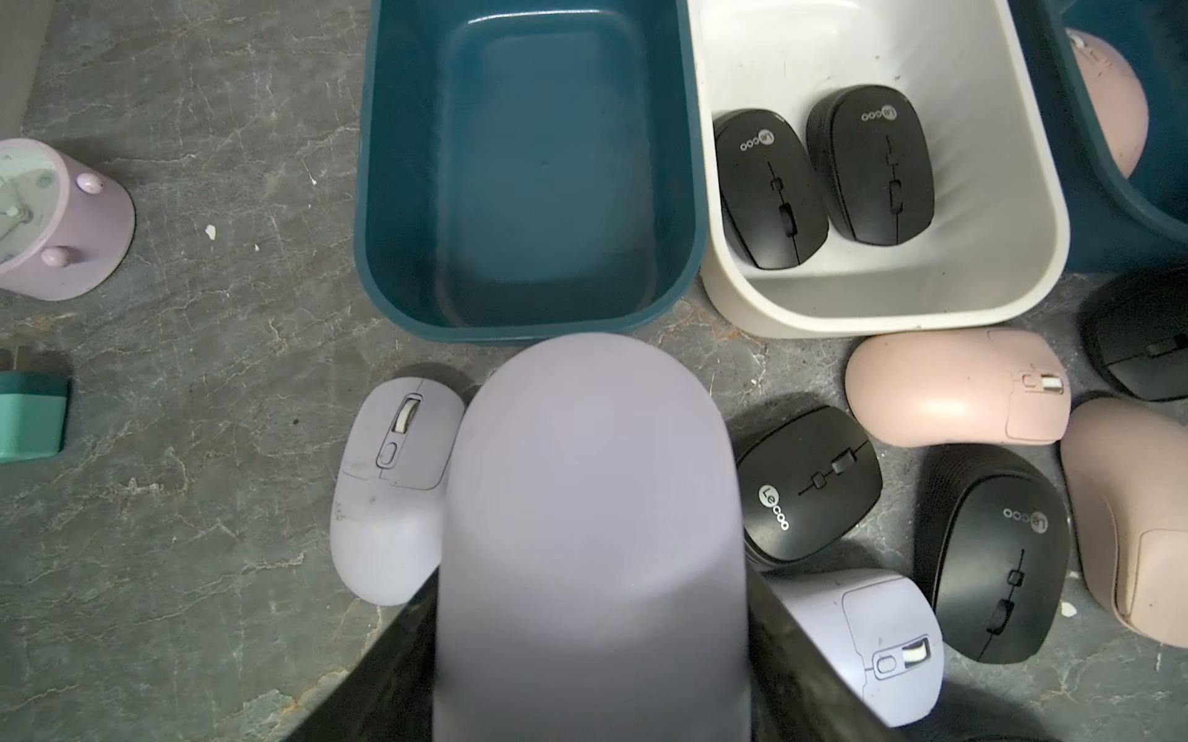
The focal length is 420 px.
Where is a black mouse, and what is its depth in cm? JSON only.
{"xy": [868, 148], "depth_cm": 23.7}
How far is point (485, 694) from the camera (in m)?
0.06
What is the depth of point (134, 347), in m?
0.26
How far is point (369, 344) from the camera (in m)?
0.25
